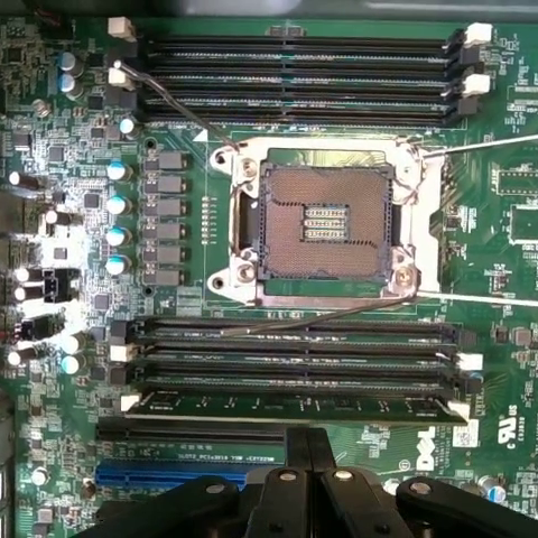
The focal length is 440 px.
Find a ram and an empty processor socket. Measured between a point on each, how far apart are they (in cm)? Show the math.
Ram: at (251, 401), depth ~ 18.9 cm
Empty processor socket: at (323, 219), depth ~ 19.9 cm
Offset across the image ~ 8.6 cm
Depth offset = 19.9 - 18.9 = 1.0 cm
Distance = sqrt(offset across the image**2 + depth offset**2) = sqrt(8.6**2 + 1.0**2) = 8.7 cm
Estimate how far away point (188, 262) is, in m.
0.20
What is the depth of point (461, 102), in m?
0.18
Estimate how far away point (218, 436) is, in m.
0.20
